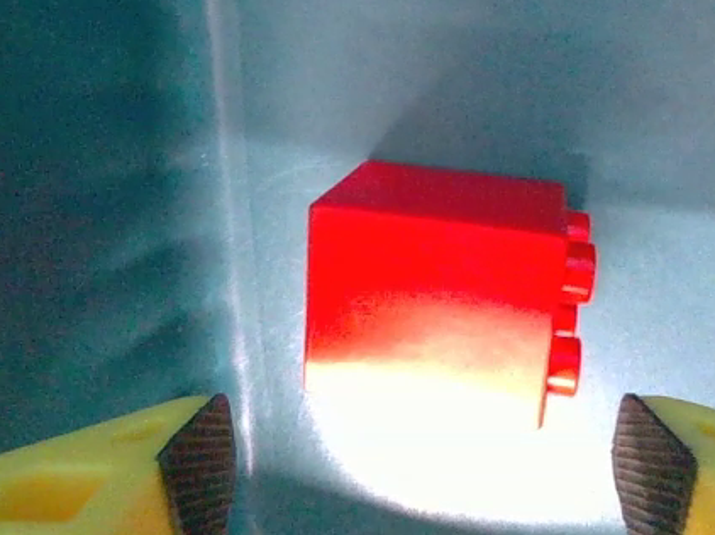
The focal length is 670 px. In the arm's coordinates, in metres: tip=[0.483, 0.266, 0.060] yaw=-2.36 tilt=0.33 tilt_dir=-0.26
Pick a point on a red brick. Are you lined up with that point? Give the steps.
Red brick: at (437, 312)
Where the gripper would land: (435, 392)
Gap right in the picture ≈ 0.000 m
Gap up in the picture ≈ 0.014 m
Picture right, in the arm's axes = (cos(yaw), sin(yaw)) = (cos(-2.36), sin(-2.36)) = (-0.710, -0.704)
Picture up, in the arm's axes = (-sin(yaw), cos(yaw)) = (0.704, -0.710)
Move = gap right · picture right + gap up · picture up = 0.000 · (-0.710, -0.704) + 0.014 · (0.704, -0.710) = (0.010, -0.010) m
Goal = tip + move = (0.483, 0.266) + (0.010, -0.010) = (0.493, 0.256) m
Length of the move = √(0.010² + (-0.010)²) = 0.014 m
Lined up (within 0.02 m)? 0.014 < 0.02, so yes
